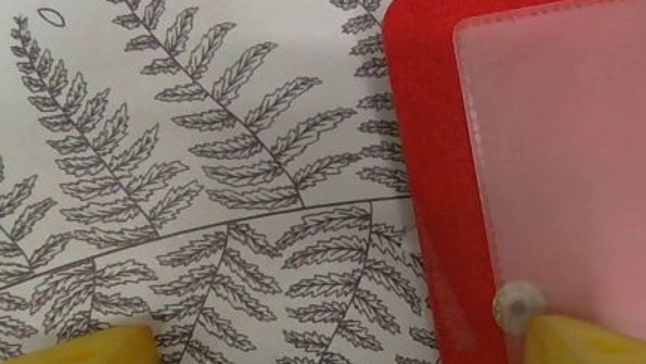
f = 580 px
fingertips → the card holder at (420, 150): 3.5 cm.
